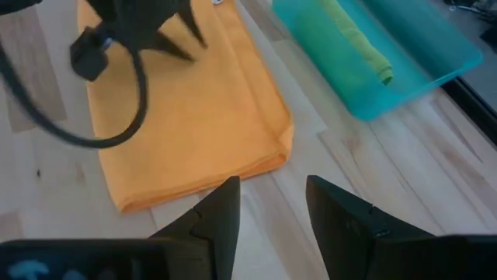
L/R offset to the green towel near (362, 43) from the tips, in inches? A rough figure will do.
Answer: Right: 5 in
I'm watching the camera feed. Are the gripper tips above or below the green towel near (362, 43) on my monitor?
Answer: Below
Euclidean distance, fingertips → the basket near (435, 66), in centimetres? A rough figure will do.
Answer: 41 cm
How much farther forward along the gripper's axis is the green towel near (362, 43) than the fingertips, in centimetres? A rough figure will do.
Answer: 22 cm
